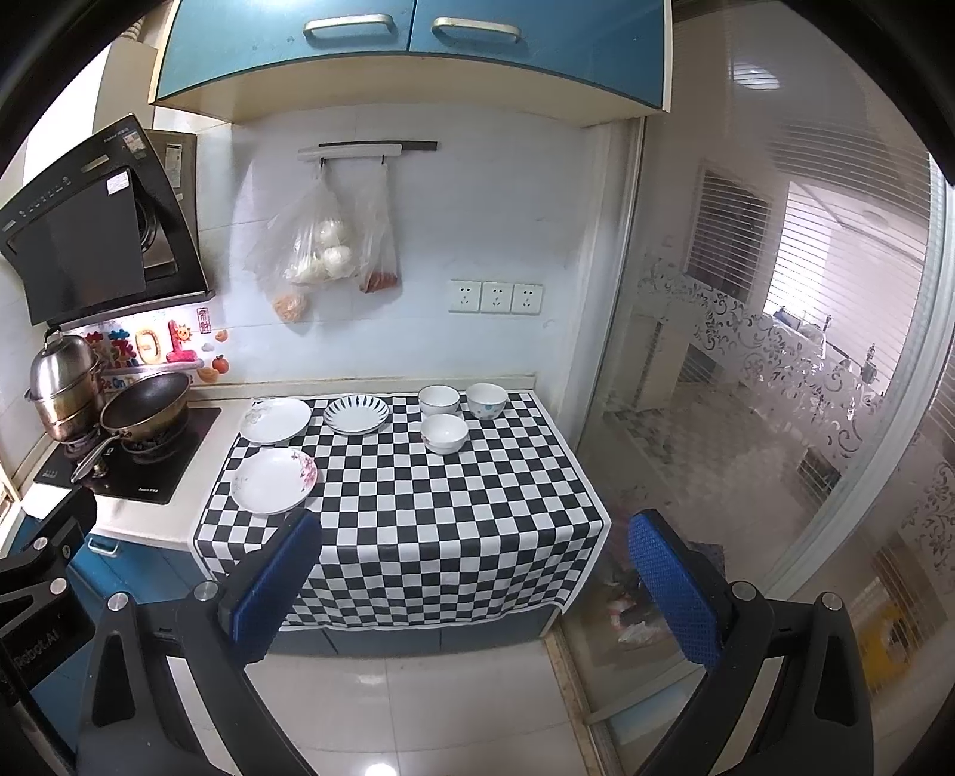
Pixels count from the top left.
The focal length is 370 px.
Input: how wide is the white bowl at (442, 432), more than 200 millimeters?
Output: nope
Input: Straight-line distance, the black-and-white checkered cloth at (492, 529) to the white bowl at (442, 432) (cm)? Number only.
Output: 33.5
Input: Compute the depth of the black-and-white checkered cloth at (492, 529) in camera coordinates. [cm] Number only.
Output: 75.1
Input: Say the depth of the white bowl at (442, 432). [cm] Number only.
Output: 99.5
